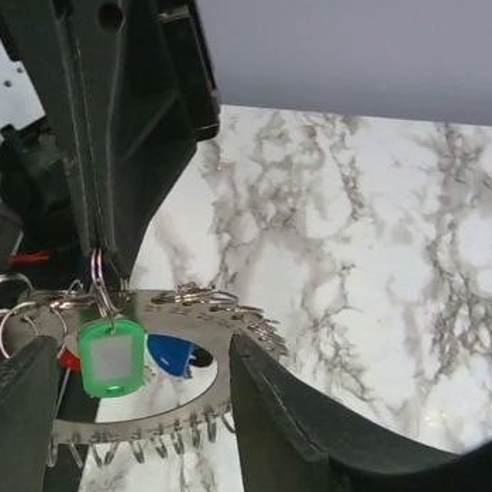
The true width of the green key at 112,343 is 2.1 centimeters.
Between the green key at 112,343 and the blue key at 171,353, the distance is 3.8 centimeters.
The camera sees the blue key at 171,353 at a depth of 21.1 centimeters.
